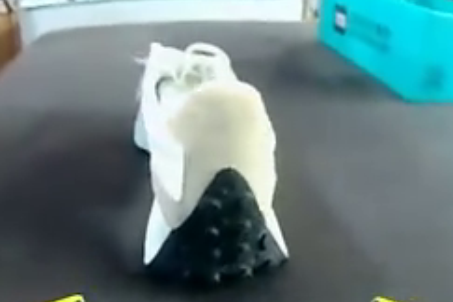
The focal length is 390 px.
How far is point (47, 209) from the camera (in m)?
0.298
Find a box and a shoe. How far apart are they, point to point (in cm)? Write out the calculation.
Box: pixel (435, 49), depth ≈ 49.0 cm
Shoe: pixel (204, 127), depth ≈ 19.7 cm
Offset across the image ≈ 34.1 cm
Depth offset = 49.0 - 19.7 = 29.3 cm
Distance = √(offset across the image² + depth offset²) = √(34.1² + 29.3²) = 45.0 cm
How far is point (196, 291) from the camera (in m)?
0.235
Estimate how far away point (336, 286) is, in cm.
24.0
